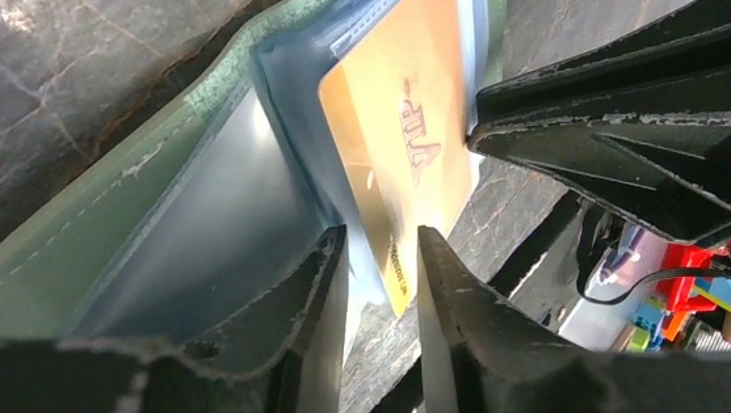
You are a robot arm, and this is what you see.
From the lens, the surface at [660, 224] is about 17.8 cm away.
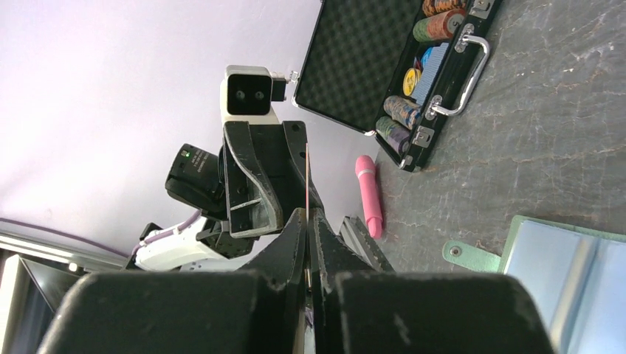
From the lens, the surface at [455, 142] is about 42.2 cm away.
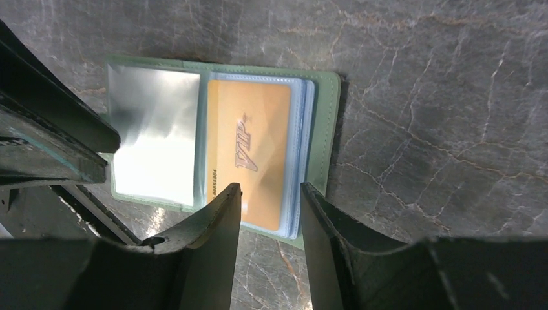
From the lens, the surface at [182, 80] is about 17.5 cm away.
